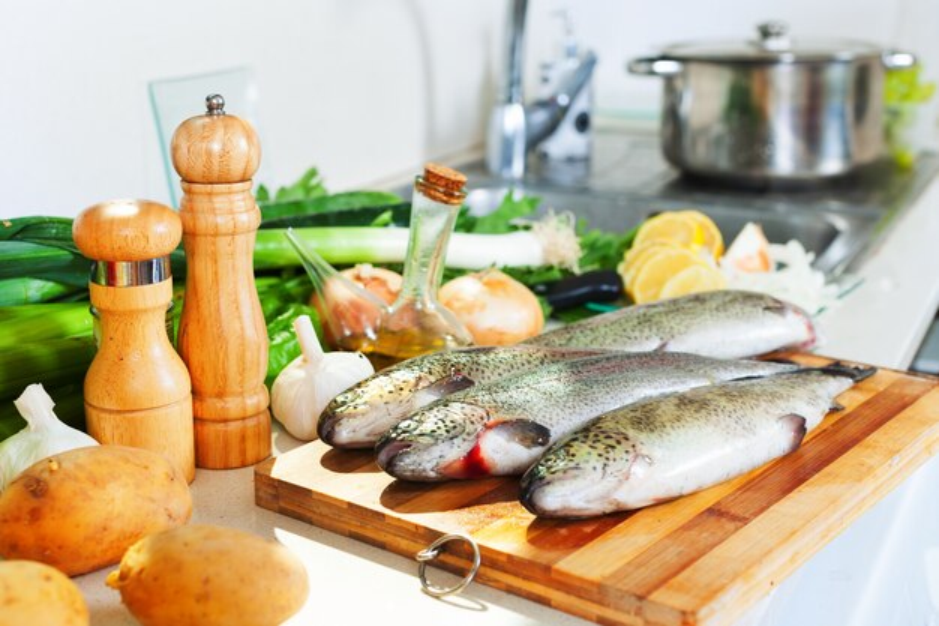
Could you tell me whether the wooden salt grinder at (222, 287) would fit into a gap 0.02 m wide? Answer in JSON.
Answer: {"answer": false}
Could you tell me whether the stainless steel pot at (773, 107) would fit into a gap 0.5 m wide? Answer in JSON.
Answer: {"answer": true}
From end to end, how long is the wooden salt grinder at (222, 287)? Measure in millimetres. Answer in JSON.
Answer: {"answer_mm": 242}
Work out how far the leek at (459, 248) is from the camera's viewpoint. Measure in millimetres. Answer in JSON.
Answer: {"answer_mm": 1550}
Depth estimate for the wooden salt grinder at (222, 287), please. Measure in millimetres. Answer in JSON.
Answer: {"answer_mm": 1226}
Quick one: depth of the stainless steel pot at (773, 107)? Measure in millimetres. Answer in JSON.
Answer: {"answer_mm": 1910}
